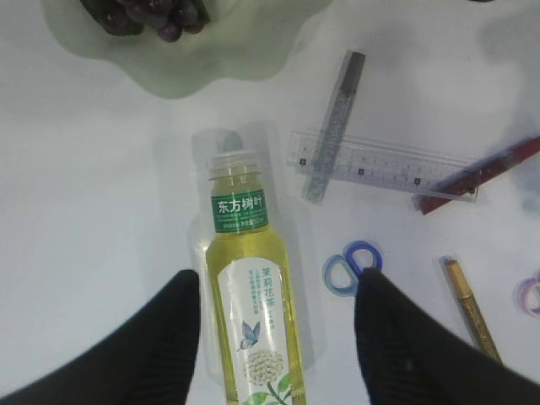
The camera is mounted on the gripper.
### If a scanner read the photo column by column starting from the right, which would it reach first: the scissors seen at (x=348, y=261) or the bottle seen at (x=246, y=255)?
the scissors

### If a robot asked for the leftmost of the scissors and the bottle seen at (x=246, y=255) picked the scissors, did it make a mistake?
yes

